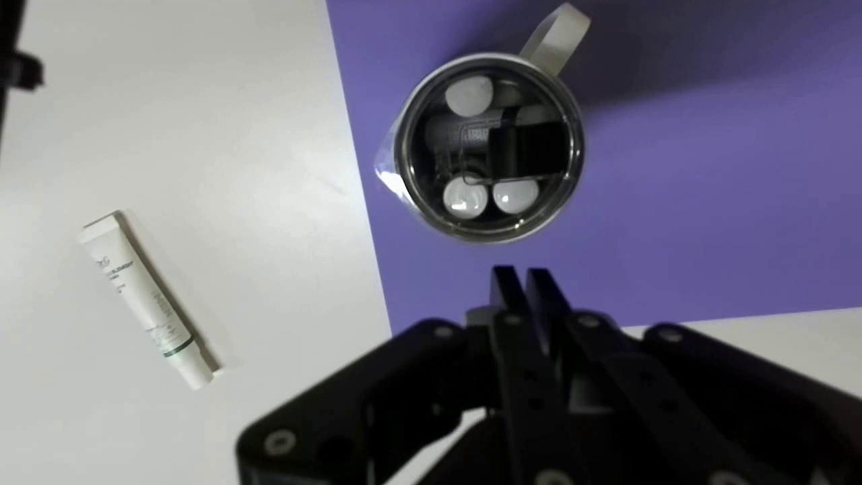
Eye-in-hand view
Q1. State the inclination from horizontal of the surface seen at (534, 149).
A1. 8 deg

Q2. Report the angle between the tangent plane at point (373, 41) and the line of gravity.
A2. 89 deg

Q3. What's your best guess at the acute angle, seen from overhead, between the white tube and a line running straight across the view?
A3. 60 deg

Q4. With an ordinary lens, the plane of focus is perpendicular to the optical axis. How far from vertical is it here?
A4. 68 deg

